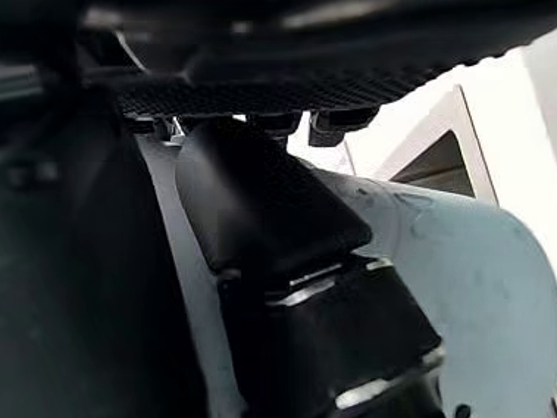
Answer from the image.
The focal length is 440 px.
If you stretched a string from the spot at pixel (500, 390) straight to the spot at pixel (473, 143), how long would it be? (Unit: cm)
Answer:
roughly 26.2 cm
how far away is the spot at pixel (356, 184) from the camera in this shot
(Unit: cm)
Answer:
roughly 9.4 cm
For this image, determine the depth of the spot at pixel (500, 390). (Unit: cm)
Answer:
roughly 9.3 cm
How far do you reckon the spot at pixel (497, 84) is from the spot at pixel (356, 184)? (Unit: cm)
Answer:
roughly 23.1 cm
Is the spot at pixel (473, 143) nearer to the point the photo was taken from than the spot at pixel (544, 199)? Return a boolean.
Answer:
false
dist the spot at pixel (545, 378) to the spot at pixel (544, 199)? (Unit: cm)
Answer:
roughly 19.1 cm
